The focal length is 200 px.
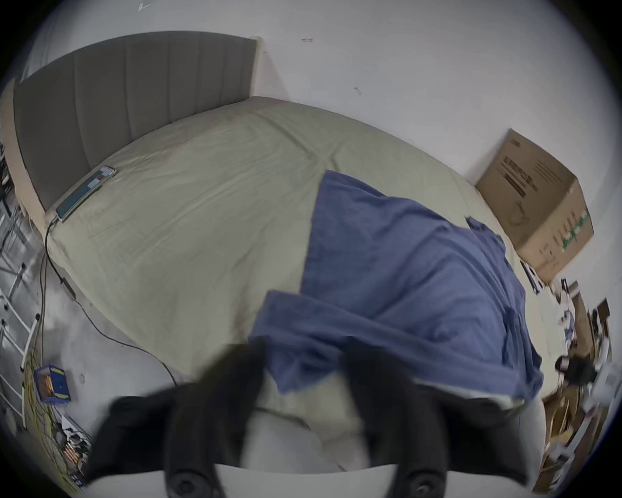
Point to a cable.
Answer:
(46, 253)

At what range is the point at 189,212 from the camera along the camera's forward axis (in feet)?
0.78

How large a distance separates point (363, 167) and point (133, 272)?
51.3cm

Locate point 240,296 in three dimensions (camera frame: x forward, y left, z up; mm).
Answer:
(187, 72, -48)

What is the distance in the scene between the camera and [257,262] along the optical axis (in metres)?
0.22

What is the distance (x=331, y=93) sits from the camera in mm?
847

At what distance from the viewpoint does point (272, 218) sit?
0.27 m

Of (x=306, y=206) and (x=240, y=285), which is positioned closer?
(x=240, y=285)

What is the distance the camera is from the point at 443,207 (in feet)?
1.55

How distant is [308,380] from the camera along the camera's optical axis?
13.7 centimetres

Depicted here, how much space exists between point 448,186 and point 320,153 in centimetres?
55.9

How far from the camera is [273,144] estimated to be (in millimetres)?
430

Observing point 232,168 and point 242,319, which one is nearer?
point 242,319

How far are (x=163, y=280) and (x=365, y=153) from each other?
0.60 metres

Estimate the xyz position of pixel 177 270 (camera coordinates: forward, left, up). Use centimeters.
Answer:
(18.3, 14.8, -2.4)

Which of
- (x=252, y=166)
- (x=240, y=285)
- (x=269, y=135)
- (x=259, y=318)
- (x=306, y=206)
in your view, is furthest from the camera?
(x=269, y=135)

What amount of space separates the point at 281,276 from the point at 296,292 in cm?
2.6

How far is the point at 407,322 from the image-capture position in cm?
20.4
